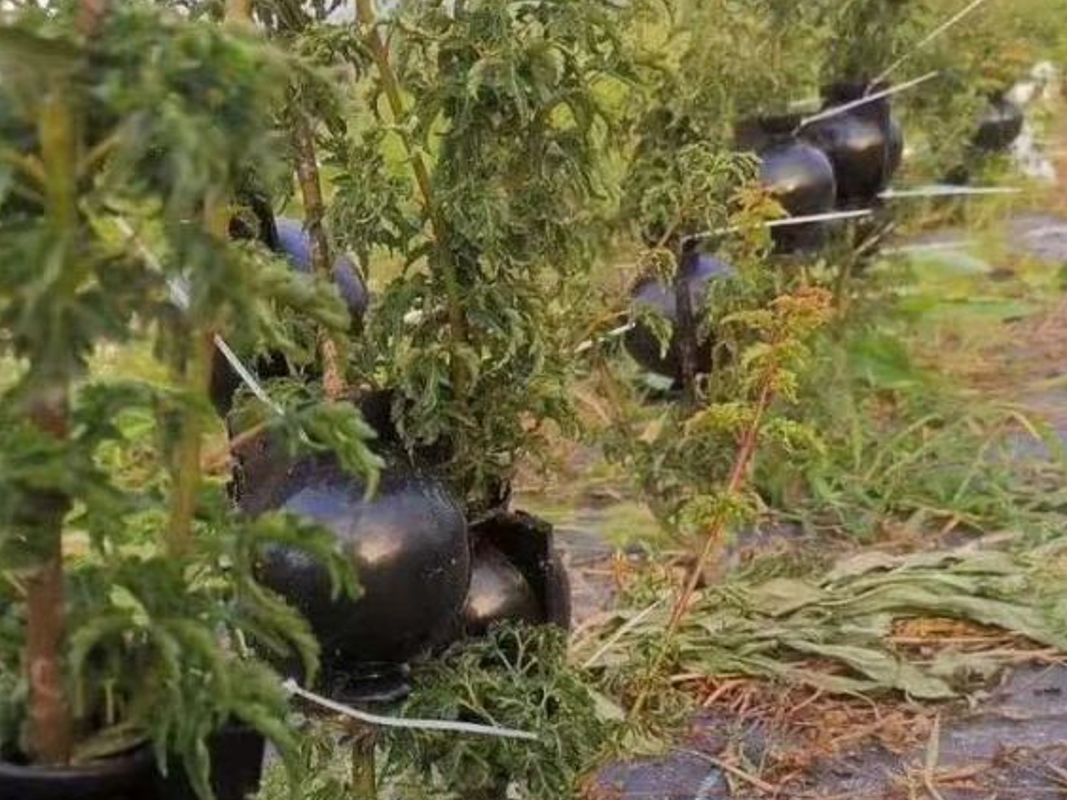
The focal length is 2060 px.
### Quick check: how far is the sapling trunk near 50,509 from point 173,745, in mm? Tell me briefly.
Looks like 56 millimetres.

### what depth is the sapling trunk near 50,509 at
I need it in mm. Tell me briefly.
362 millimetres, roughly.

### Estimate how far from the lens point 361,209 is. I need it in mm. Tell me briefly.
546 millimetres from the camera.

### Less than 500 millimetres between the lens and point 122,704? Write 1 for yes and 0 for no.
1

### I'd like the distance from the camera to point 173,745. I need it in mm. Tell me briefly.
Roughly 391 millimetres.

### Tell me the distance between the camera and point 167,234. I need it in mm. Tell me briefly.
Looks like 349 millimetres.

